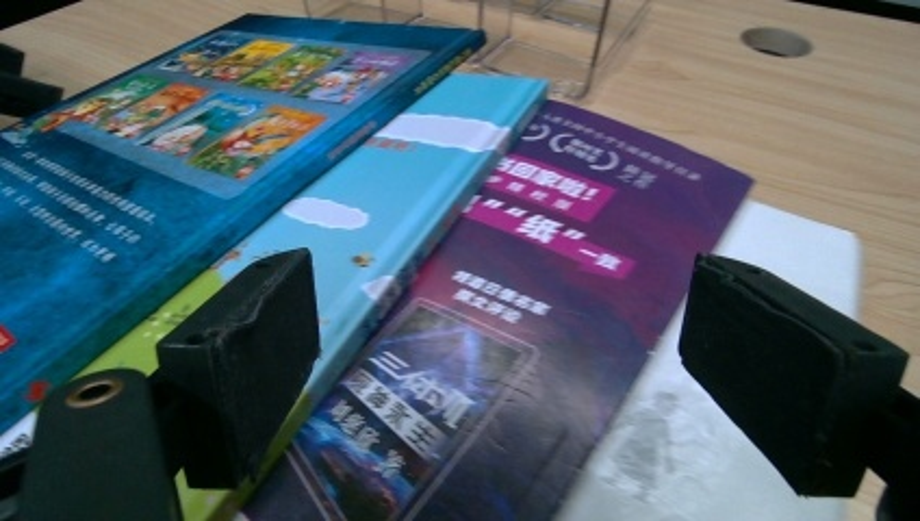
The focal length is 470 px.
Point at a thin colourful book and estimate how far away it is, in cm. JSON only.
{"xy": [452, 433], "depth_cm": 12.2}
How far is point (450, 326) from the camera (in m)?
0.143
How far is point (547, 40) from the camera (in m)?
0.358
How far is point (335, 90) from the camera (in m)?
0.227
